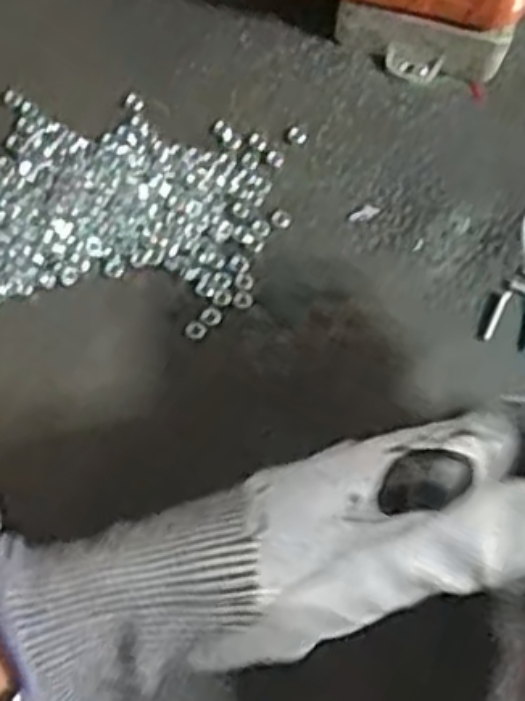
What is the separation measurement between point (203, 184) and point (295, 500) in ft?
0.657

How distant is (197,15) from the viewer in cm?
45.5

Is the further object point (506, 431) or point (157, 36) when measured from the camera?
point (157, 36)

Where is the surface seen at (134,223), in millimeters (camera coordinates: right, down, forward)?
(-53, -53, 415)

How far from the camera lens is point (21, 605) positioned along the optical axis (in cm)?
26.3

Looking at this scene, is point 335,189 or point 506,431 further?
point 335,189

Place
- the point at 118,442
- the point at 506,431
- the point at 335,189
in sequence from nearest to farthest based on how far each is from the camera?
1. the point at 506,431
2. the point at 118,442
3. the point at 335,189

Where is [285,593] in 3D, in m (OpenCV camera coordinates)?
(0.006, 0.061, 0.249)

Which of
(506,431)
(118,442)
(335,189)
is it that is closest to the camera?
(506,431)

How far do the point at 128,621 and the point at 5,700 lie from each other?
4.1 cm

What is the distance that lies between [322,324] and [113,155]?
114mm

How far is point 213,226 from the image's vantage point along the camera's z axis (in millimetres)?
420

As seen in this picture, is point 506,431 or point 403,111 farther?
point 403,111

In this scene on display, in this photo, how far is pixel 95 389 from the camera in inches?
15.72

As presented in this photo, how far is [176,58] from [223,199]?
0.237 ft

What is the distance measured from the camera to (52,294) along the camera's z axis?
40.9 cm

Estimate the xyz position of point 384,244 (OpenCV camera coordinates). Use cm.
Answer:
(5.2, -4.6, 42.6)

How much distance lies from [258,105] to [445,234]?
10.1 centimetres

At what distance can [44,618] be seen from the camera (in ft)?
0.858

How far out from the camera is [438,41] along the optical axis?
0.434 meters

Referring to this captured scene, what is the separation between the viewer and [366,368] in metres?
0.408

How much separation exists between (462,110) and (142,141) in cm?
14.4

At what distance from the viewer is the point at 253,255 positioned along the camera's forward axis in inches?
16.50
